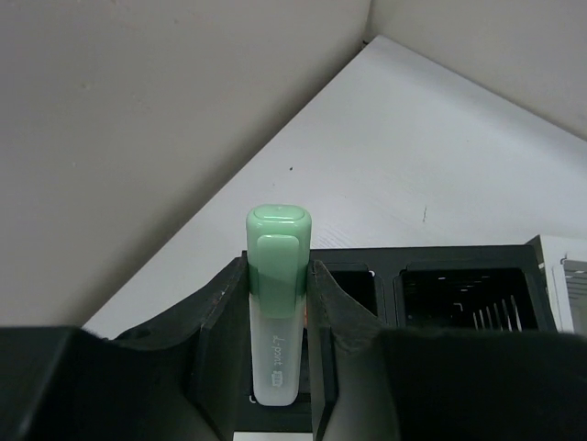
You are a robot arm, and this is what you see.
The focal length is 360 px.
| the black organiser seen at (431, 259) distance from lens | 22.5 cm |
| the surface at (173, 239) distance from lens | 39.0 cm |
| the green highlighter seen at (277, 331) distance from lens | 14.9 cm |
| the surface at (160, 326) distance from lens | 7.9 cm |
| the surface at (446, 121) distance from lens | 42.3 cm |
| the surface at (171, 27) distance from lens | 25.8 cm |
